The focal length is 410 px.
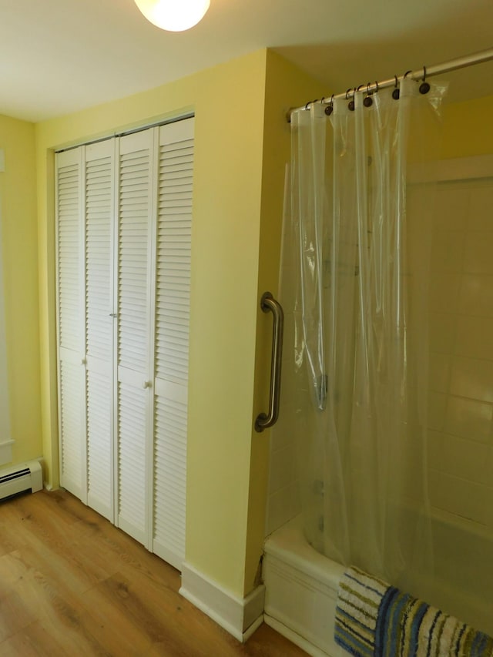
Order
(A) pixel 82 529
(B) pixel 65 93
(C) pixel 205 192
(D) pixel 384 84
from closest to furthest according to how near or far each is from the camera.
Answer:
(D) pixel 384 84 < (C) pixel 205 192 < (B) pixel 65 93 < (A) pixel 82 529

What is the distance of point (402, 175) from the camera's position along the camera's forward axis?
3.86ft

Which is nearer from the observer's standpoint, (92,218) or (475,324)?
(475,324)

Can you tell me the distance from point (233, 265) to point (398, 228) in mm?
564

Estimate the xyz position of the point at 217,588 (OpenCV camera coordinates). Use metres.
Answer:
(-0.11, 1.03, 1.62)

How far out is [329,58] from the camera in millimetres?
1370

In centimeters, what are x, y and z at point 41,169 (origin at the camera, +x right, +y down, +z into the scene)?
(-115, -89, 227)

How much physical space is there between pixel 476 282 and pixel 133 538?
6.55 ft

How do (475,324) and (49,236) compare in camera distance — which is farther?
(49,236)

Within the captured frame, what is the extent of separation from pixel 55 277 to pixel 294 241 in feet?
5.09

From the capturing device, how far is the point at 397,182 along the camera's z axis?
3.90 ft

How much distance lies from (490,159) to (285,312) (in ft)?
3.20

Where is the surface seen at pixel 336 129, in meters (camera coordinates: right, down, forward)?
(0.29, -0.64, 1.31)

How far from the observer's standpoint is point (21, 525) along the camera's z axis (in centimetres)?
215

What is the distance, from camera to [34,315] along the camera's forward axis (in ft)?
7.91

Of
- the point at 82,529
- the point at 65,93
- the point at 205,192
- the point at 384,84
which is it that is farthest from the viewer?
the point at 82,529

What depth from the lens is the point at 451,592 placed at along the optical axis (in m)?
1.62

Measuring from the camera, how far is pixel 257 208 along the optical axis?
4.50 ft

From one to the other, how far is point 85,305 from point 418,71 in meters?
1.78

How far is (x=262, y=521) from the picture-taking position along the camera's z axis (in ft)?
5.20

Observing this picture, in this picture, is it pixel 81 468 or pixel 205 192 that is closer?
pixel 205 192

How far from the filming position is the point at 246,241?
1.41 metres

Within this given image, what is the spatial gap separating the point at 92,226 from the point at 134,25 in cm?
103
